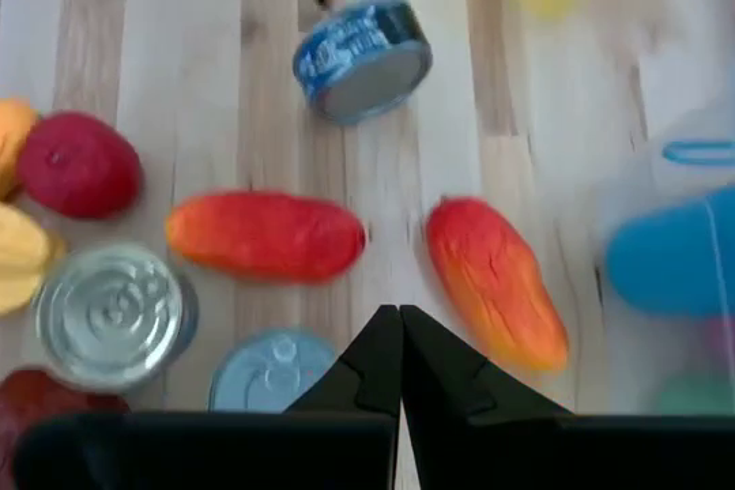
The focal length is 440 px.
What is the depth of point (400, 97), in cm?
30.8
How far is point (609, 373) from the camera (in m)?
0.302
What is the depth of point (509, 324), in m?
0.255
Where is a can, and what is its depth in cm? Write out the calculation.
Location: (364, 53)
Edge pixels: (304, 88), (422, 33)
Span in pixels = sqrt((422 - 304)^2 + (88 - 33)^2) = 130 px
Real span ≈ 7.5 cm
Distance = focal length * real span / span in pixels = 440 * 7.5 / 130 = 25.4 cm
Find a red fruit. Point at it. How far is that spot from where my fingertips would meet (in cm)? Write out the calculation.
Where the fingertips would meet: pixel (401, 323), depth ≈ 10.9 cm
Red fruit: pixel (79, 169), depth ≈ 25.7 cm
Forward = object depth - fingertip depth = 25.7 - 10.9 = 14.8 cm
Right of the fingertips ≈ -17.4 cm
Down from the fingertips ≈ -6.4 cm
Straight-line distance = sqrt(forward^2 + right^2 + down^2) = sqrt(14.8^2 + (-17.4)^2 + (-6.4)^2) = 23.7 cm
